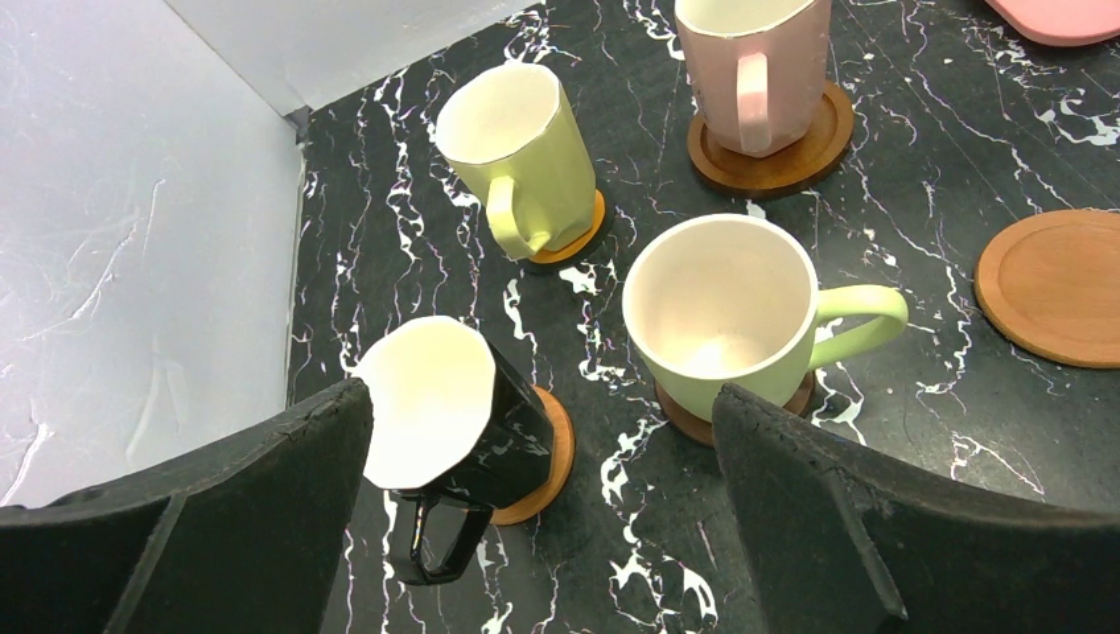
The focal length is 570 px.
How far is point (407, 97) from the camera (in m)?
0.596
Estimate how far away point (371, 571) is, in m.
0.362
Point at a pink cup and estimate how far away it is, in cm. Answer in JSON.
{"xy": [752, 40], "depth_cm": 29.3}
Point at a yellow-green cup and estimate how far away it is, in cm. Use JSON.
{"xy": [507, 132], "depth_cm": 34.9}
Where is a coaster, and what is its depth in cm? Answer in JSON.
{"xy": [1048, 278], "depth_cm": 29.2}
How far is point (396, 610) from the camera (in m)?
0.345
